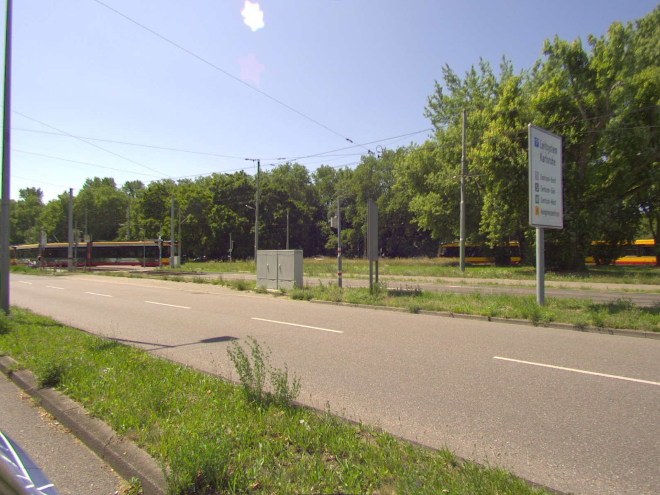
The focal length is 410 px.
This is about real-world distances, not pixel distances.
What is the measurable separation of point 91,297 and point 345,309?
1063cm

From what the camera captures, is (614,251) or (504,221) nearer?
(504,221)

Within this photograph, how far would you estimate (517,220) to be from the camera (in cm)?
2551

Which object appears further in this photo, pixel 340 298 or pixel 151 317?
pixel 340 298

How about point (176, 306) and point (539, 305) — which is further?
point (176, 306)

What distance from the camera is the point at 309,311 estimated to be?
11.5 metres

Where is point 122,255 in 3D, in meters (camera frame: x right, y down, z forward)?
(-28.90, 1.01, 57.96)

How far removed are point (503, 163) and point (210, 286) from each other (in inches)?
695

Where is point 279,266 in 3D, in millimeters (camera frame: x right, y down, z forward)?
(-2081, 761, 17221)

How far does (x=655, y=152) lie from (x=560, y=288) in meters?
10.8

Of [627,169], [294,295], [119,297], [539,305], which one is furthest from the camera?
[627,169]

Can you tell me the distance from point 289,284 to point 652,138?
22105 mm

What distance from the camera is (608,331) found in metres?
8.06

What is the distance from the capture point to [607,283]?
19.0 m

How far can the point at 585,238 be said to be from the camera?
2441cm

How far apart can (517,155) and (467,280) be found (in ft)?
25.2

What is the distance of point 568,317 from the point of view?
8.87 m

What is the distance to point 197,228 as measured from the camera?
79510mm

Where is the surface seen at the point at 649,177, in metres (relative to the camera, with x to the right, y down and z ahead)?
(18.74, -3.96, 23.74)

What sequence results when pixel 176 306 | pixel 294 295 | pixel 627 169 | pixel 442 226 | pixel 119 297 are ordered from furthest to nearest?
pixel 442 226 → pixel 627 169 → pixel 119 297 → pixel 294 295 → pixel 176 306

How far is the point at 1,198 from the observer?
889cm

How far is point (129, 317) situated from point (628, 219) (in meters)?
42.2

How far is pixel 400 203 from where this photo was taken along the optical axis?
78.4 m
